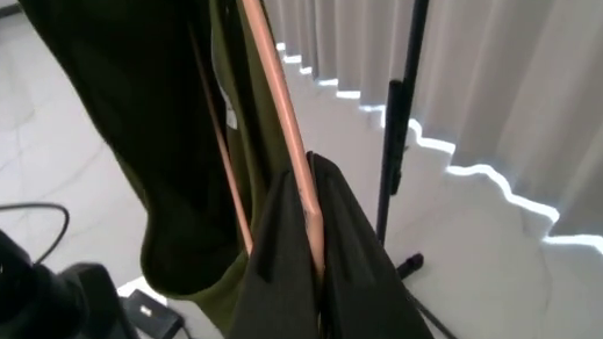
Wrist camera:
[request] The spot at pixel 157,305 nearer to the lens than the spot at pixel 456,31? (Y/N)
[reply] Y
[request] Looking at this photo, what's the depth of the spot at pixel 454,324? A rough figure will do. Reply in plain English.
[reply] The spot at pixel 454,324 appears at a camera distance of 1.1 metres.
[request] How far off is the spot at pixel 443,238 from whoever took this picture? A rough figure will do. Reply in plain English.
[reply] The distance from the camera to the spot at pixel 443,238 comes out to 1.3 metres.
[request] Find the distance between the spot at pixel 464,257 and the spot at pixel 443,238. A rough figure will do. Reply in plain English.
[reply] The actual distance between the spot at pixel 464,257 and the spot at pixel 443,238 is close to 0.1 metres.
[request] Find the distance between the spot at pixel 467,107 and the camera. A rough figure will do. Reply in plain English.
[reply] The spot at pixel 467,107 is at a depth of 1.4 metres.
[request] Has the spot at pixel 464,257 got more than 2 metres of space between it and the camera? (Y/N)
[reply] N
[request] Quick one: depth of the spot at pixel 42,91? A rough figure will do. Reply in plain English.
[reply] Seen from the camera, the spot at pixel 42,91 lies at a depth of 2.2 metres.
